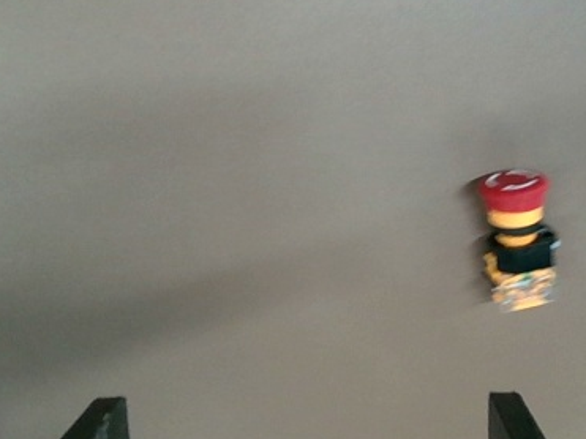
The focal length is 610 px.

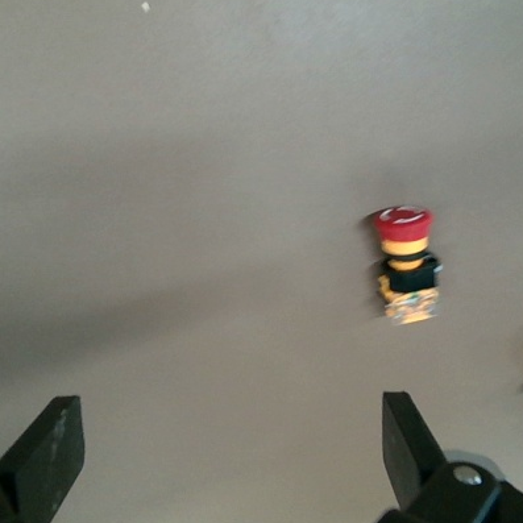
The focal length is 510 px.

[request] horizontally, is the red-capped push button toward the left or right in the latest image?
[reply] right
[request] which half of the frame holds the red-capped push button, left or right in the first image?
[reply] right
